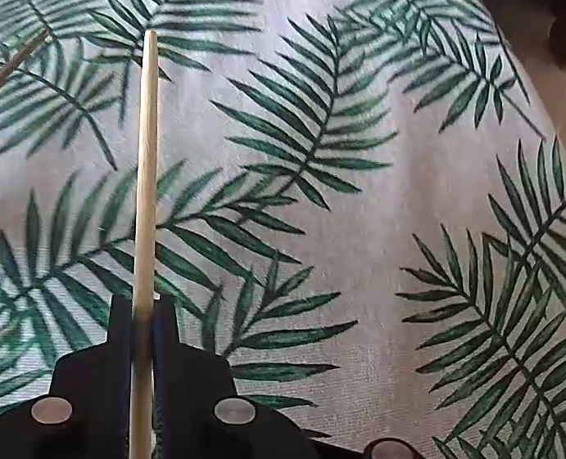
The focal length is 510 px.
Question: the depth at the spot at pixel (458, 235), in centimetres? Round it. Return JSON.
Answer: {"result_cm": 20}

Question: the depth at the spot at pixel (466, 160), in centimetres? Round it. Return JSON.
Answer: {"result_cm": 22}

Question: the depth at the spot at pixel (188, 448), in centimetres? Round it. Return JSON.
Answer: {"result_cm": 8}

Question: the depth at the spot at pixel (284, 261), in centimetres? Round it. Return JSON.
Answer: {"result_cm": 19}

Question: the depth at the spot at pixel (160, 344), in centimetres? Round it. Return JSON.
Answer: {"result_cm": 10}

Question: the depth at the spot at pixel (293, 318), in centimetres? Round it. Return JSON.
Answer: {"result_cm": 18}

